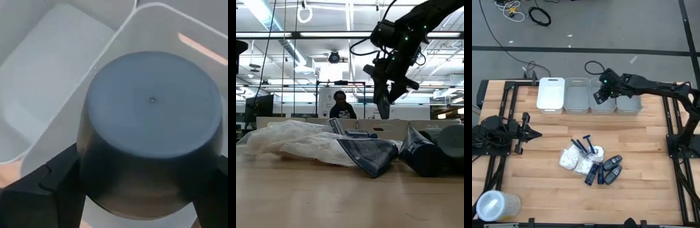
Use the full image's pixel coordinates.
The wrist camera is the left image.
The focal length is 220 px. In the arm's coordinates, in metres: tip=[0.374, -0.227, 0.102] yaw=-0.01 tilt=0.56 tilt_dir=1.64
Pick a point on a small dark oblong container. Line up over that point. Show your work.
Small dark oblong container: pixel (152, 121)
Where the gripper would land: (141, 143)
Gap right in the image ~ 0.001 m
Gap up in the image ~ 0.005 m
Image right, in the arm's axes = (cos(yaw), sin(yaw)) = (cos(-0.01), sin(-0.01)) = (1.000, -0.010)
Image up, in the arm's axes = (-sin(yaw), cos(yaw)) = (0.010, 1.000)
Move = gap right * image right + gap up * image up = 0.001 * (1.000, -0.010) + 0.005 * (0.010, 1.000) = (0.001, 0.005) m
New position = tip + move = (0.374, -0.227) + (0.001, 0.005) = (0.375, -0.222) m
Distance to move = sqrt(0.001**2 + 0.005**2) = 0.005 m
Lined up before the move (within 0.02 m)? 0.005 < 0.02, so yes
